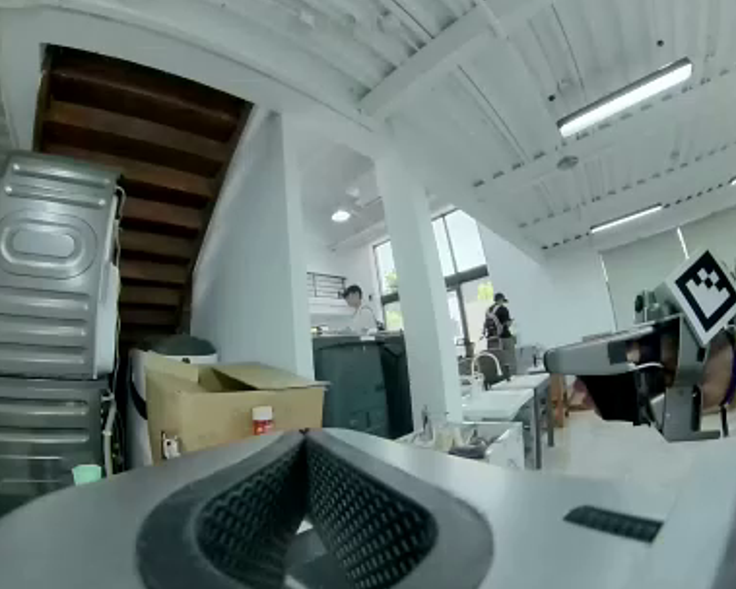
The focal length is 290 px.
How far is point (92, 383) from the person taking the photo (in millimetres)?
673

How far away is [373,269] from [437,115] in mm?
3308

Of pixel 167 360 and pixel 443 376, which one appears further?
pixel 443 376

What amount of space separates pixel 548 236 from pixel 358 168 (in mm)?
4357

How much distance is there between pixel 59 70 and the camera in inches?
28.93

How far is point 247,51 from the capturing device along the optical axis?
1150mm

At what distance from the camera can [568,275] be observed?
5882 mm

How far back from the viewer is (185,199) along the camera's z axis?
176.2 cm

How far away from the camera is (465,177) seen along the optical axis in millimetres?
3240

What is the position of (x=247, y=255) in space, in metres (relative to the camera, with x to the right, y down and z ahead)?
(-0.740, -0.246, 1.702)

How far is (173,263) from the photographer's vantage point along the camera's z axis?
2.067 metres

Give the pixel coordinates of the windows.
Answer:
[463,277]

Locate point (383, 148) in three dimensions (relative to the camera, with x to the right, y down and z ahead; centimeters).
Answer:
(14.9, -108.9, 210.4)

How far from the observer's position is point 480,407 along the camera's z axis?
1918mm

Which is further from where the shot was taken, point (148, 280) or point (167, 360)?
point (148, 280)

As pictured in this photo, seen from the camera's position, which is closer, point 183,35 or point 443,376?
point 183,35

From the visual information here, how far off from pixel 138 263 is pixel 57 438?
1712mm

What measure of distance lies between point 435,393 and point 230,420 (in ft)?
4.278
